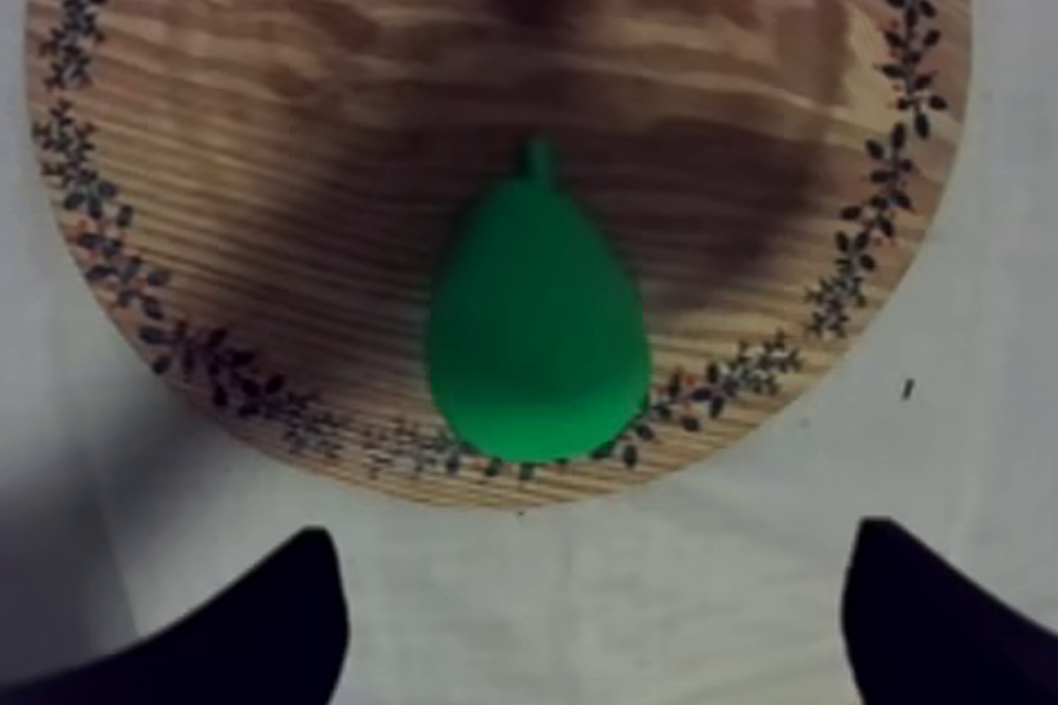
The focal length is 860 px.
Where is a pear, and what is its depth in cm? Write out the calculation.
Position in the image: (535, 341)
Edge pixels: (463, 227), (600, 447)
Span in the image = √((600 - 463)² + (447 - 227)²) = 259 px
True span ≈ 7.0 cm
Depth = focal length × true span / span in the image = 860 × 7.0 / 259 = 23.2 cm
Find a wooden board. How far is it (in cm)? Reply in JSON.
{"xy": [308, 149], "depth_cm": 23.6}
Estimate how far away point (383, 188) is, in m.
0.24
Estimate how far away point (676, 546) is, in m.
0.31
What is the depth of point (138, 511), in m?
0.26
